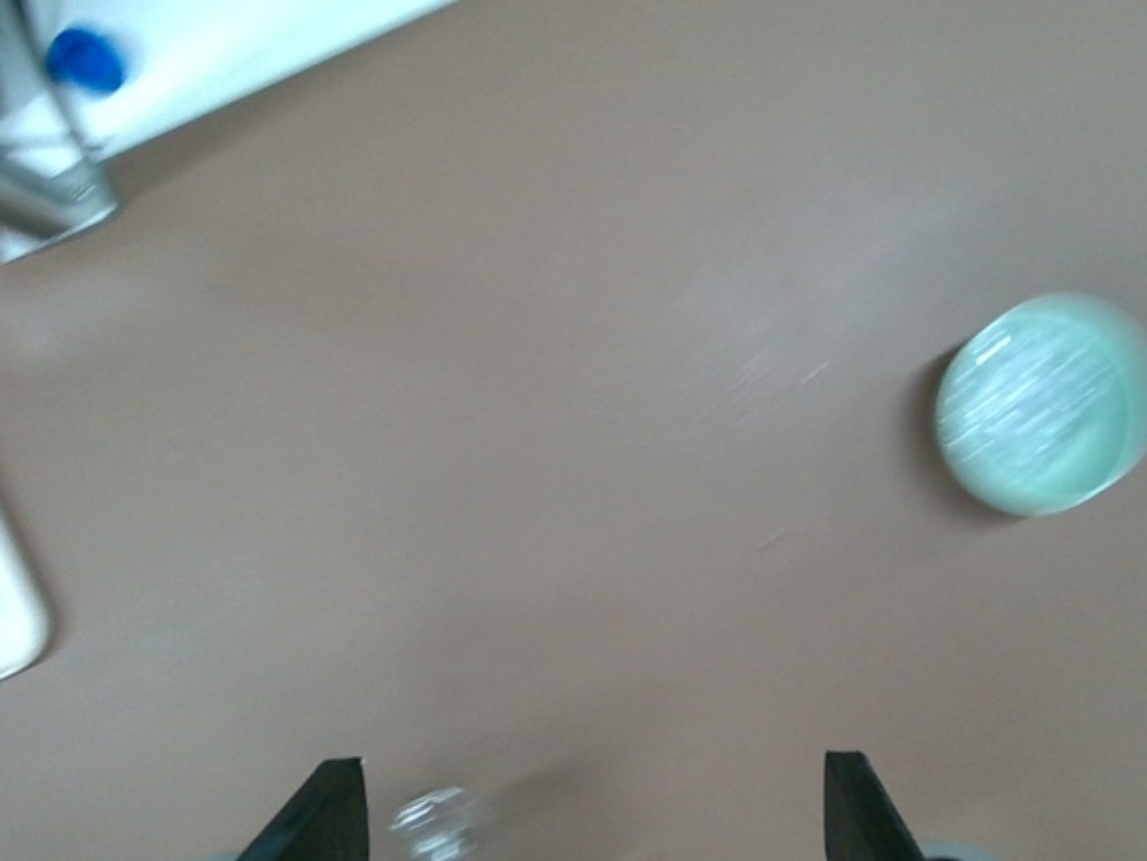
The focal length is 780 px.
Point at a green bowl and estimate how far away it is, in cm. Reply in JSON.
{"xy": [1049, 411], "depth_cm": 53.8}
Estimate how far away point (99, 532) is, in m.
0.557
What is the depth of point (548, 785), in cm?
56.8
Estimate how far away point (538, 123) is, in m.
0.552
